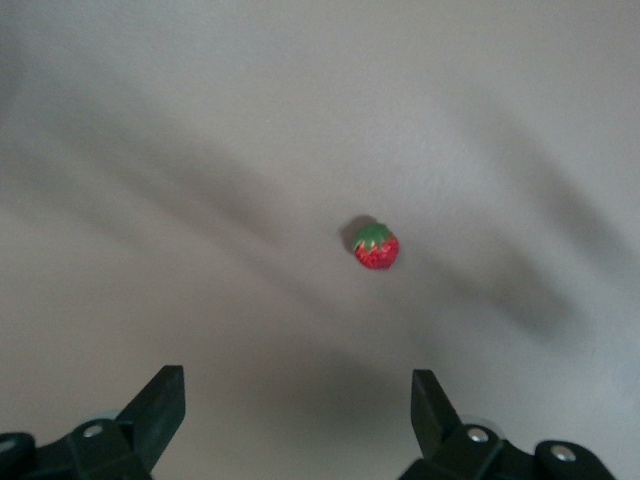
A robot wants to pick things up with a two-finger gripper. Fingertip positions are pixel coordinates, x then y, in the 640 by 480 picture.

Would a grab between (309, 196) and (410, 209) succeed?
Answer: No

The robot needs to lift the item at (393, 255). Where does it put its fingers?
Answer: [[339, 246], [409, 249]]

